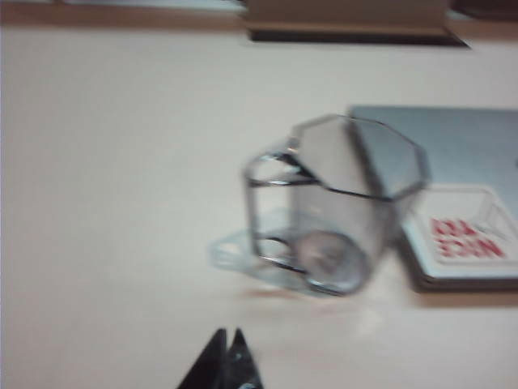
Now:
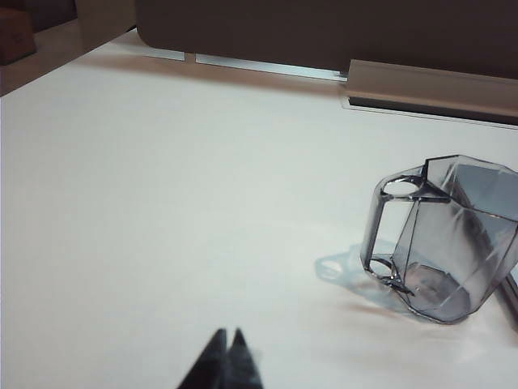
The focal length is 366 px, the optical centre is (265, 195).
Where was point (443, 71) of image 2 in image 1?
out of view
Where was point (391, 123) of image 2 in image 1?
[297, 60]
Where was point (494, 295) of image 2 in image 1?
[394, 251]
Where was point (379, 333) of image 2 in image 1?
[276, 321]
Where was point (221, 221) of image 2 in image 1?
[97, 215]
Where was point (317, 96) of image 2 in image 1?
[216, 33]
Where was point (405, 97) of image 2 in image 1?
[312, 25]
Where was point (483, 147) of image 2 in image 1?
[391, 77]
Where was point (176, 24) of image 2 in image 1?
out of view
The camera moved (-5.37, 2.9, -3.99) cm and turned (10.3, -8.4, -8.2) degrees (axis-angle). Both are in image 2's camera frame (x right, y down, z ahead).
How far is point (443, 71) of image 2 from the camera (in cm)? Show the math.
Match in image 1: out of view, so can't triangulate
Depth by eye ≈ 67.9 cm
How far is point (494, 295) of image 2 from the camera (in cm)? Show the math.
Match in image 1: (394, 251)
Lens distortion: small
Corrected for the turn = (394, 251) rotated by (-10.3, 8.4, 8.2) degrees = (451, 352)
Disparity in y = 352 - 295 = 57 px
Pixels from centre = 352 - 195 = 157 px
Depth = (focal length × move down - pixels from centre × move ahead) / disparity = (366 × 2.9 - 157 × (-3.99)) / 57 = (1061.4 - (-626.43)) / 57 = 1687.83 / 57 = 29.6 cm
